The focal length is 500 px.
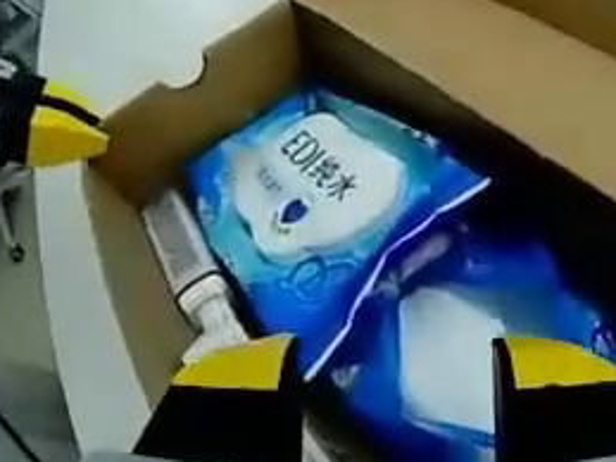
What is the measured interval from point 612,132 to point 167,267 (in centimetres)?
22.4

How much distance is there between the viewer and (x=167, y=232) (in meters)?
0.281

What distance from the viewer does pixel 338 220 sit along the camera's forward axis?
8.23 inches

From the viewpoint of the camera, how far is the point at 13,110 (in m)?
0.224

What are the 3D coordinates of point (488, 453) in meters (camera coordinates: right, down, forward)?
(0.050, 0.070, 0.136)

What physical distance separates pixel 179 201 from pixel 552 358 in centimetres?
24.3

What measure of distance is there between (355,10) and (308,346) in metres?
0.181

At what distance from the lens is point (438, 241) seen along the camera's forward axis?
19.3cm

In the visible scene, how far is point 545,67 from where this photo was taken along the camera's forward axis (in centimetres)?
21.5

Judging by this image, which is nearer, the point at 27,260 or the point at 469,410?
the point at 469,410

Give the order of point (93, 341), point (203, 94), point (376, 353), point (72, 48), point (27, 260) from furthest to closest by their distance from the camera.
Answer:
point (27, 260) > point (72, 48) > point (93, 341) > point (203, 94) > point (376, 353)

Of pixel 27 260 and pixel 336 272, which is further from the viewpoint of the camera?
pixel 27 260

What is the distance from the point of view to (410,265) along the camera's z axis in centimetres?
19.6

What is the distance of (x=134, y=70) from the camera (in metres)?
0.485

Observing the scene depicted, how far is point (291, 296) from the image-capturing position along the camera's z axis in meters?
0.196

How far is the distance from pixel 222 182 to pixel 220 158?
16 millimetres

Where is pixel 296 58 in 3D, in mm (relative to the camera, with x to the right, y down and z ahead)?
(-9, -103, 291)
